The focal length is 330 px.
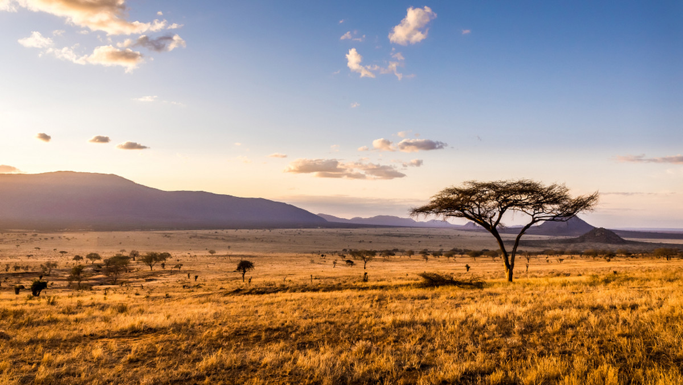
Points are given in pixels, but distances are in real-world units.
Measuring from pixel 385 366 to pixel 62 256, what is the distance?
93142 millimetres

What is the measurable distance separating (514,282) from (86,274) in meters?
57.3

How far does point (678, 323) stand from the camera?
28.5 feet

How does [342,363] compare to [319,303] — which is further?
[319,303]

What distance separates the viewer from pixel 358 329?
1125 centimetres

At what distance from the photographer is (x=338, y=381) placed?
23.0 ft

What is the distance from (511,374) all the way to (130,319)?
1468 cm

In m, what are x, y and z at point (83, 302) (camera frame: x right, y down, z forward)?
(-16.66, 7.11, 21.31)

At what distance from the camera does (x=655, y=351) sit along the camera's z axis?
23.9ft

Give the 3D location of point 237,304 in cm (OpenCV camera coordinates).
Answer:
(-589, 638, 1873)

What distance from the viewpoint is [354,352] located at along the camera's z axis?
8648 mm

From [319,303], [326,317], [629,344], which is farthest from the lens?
[319,303]

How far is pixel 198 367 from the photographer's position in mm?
8102

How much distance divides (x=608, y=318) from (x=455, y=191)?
1670 centimetres

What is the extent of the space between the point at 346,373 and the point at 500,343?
4.27 m

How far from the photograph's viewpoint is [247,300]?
21.2 metres

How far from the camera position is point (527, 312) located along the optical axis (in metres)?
11.6

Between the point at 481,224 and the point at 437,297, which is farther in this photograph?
the point at 481,224

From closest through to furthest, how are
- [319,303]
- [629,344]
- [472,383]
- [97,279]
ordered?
[472,383]
[629,344]
[319,303]
[97,279]

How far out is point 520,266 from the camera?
51094mm

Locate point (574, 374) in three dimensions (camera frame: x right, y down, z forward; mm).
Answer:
(4493, 3506, 6367)

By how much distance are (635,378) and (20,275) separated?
206ft

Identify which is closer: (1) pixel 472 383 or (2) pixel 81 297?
(1) pixel 472 383
